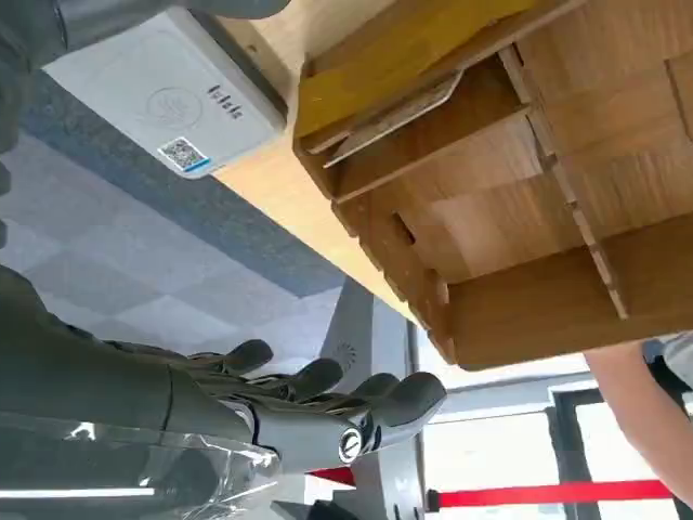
[request] How far away from the viewer does point [287, 52] sit in centimetres?
[reply] 26.1 cm
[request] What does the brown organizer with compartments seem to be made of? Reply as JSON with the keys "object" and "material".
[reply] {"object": "brown organizer with compartments", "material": "wood"}
[request] depth of point [257, 254]
Use centimetres.
[reply] 181.5 cm
[request] What's the range from the camera to the spot at [166, 103] in centimetres?
[reply] 25.0 cm
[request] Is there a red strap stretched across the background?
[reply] Yes, there is.
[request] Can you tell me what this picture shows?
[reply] A dark robotic hand reaches in near a table holding a brown compartmented organizer and a white box with a QR code, with a person's arm, a red barrier strap and bright windows in the background.
